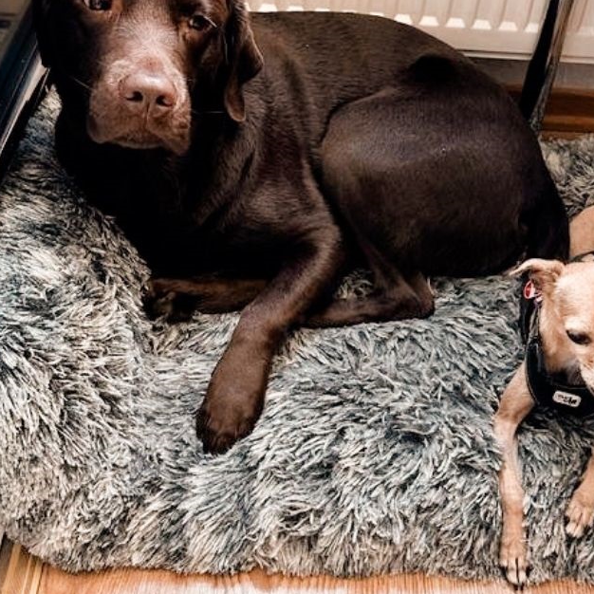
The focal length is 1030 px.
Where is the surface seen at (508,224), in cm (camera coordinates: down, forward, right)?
(-11, 149, 31)

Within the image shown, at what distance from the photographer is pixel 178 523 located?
1245 millimetres

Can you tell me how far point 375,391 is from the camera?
1.34 metres

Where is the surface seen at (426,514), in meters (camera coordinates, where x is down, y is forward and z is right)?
(0.27, 1.25, 0.16)

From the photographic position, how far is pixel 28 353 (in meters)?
1.22

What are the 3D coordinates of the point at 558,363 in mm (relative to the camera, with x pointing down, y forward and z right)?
(84, 1272, 327)

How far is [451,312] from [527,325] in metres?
0.12

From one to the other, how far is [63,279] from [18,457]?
237 millimetres

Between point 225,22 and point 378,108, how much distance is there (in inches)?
12.8

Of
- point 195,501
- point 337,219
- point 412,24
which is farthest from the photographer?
point 412,24

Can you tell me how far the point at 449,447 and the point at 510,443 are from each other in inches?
3.4

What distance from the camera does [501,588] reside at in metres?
1.27

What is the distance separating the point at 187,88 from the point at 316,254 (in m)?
0.34

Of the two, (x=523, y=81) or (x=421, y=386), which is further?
(x=523, y=81)

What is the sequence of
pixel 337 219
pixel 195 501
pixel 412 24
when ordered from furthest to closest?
pixel 412 24 > pixel 337 219 > pixel 195 501

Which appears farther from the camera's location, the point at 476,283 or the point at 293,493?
the point at 476,283

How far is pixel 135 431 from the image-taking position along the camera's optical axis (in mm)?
1294

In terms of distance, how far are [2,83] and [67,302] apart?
0.35 metres

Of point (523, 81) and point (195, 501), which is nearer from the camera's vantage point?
point (195, 501)

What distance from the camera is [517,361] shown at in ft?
4.69

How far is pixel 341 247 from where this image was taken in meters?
1.46

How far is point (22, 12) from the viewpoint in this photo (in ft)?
4.95

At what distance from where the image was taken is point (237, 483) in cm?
126
